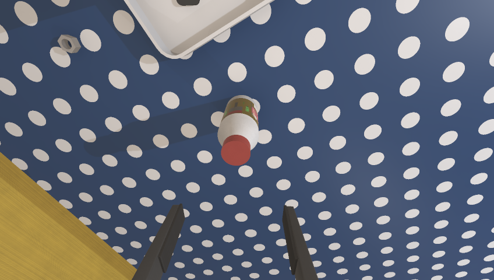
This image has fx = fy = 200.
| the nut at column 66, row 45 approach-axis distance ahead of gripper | 19.2 centimeters |
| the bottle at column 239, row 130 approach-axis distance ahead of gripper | 9.4 centimeters |
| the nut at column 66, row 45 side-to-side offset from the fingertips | Left 23.5 centimeters |
